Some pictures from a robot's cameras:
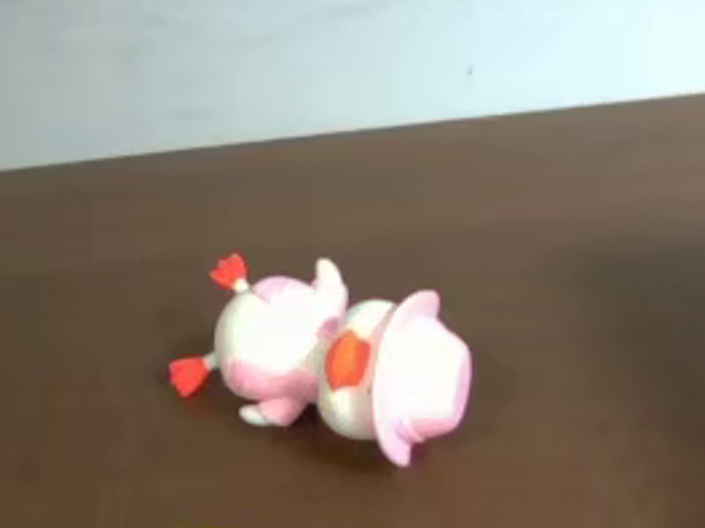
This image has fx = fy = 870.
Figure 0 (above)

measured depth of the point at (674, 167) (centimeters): 54.3
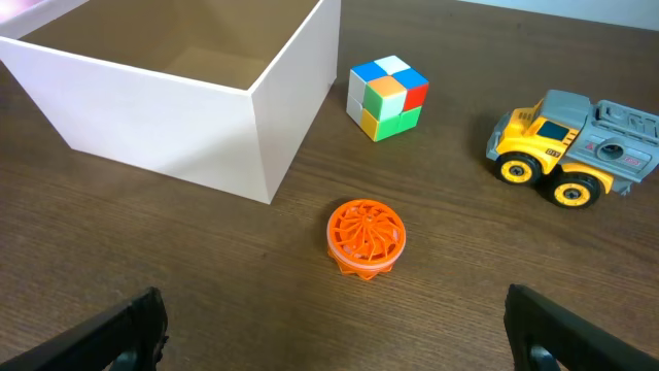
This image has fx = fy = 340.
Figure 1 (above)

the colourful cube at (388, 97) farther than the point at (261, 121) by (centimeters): 7.1
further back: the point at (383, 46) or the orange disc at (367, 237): point at (383, 46)
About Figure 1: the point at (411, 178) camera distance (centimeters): 28.3
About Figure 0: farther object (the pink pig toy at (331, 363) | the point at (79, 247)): point at (79, 247)
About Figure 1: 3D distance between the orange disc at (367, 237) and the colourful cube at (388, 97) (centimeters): 12.1
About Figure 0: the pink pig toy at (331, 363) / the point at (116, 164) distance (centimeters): 34.1
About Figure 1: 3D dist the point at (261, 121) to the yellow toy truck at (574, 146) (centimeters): 22.3
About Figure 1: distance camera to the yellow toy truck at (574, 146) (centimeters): 24.0
